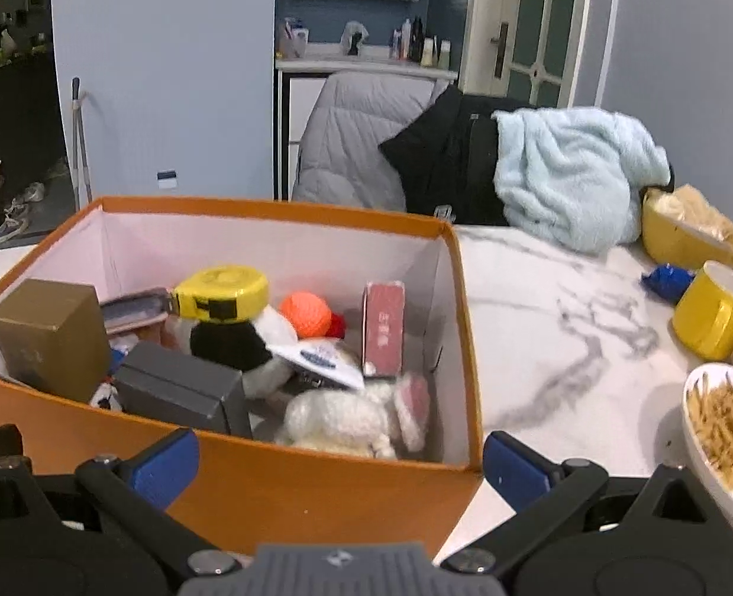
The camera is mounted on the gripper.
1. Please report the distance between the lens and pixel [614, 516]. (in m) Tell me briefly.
Measured from the camera, pixel [614, 516] is 0.075 m away.
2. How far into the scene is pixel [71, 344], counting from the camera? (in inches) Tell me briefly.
Pixel [71, 344] sits 7.8 in from the camera.
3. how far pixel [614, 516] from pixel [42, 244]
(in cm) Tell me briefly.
The distance from pixel [614, 516] to pixel [42, 244] is 35.4 cm.
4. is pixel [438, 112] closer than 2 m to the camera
Yes
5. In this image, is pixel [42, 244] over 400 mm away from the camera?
No
